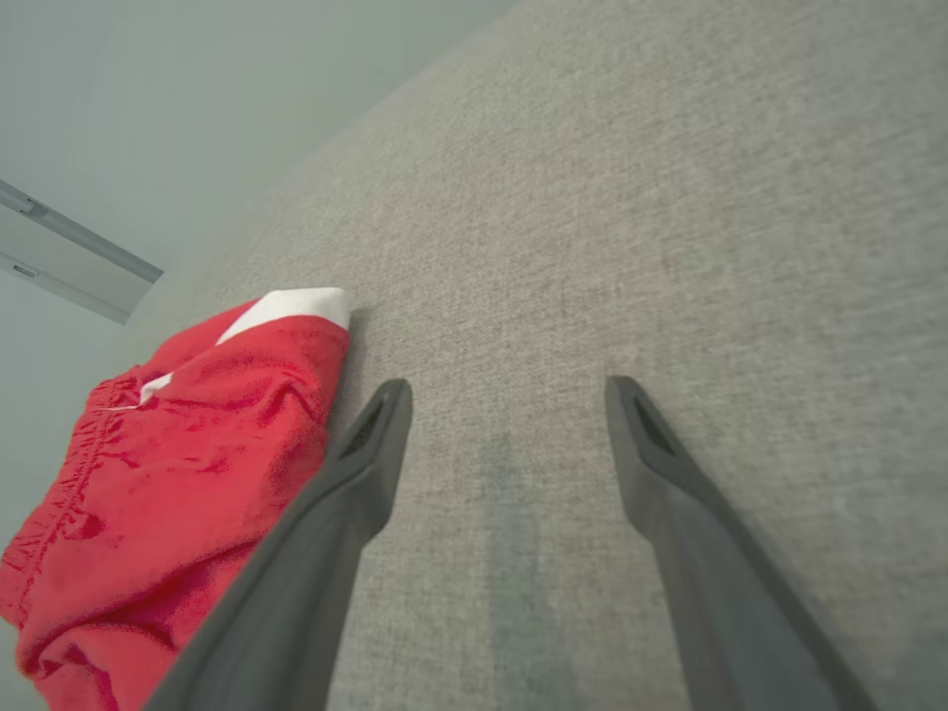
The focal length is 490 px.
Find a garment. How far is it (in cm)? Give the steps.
Location: (198, 437)
Opposite edges: (23, 674), (309, 289)
Apparent size = sqrt((309 - 23)**2 + (674 - 289)**2) = 480 px
Real size ~ 16.4 cm
Depth = focal length * real size / apparent size = 490 * 16.4 / 480 = 16.7 cm
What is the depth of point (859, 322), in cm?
8.5
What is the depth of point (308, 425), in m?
0.148
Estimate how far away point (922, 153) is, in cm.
9.0
